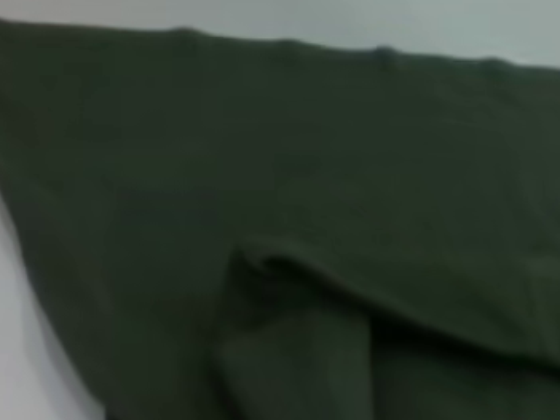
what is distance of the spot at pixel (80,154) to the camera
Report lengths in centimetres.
41.0

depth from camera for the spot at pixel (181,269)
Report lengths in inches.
14.0

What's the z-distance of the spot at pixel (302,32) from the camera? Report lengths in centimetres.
61.4

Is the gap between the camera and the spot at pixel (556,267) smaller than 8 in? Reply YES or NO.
NO

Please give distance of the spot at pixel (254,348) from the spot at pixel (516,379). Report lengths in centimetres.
10.4

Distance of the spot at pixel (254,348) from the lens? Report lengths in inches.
12.5

